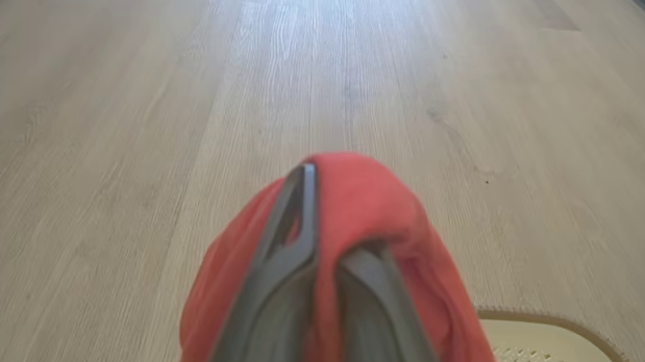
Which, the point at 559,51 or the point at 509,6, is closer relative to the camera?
the point at 559,51

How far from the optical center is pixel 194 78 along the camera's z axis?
1029mm

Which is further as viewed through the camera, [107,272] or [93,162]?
[93,162]

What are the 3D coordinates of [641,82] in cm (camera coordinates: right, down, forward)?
(75.8, -23.2, 116.1)

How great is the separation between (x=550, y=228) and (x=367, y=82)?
1.551ft

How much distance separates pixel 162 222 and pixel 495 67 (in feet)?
2.71

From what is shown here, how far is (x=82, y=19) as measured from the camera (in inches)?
46.48

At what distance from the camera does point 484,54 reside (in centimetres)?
120.5

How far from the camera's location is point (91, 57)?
1059 millimetres

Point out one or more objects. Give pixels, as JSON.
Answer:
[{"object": "red clothing", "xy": [393, 207]}]

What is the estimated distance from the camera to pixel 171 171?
82.8 cm

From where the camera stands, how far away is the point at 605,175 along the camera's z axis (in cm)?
90.3

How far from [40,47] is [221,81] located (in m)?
0.41

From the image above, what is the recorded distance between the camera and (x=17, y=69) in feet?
3.29

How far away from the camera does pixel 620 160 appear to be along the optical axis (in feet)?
3.08

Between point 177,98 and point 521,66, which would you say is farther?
point 521,66

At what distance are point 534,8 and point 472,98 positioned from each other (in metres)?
0.59

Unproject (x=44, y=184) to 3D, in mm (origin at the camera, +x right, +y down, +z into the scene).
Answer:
(-426, 4, 789)
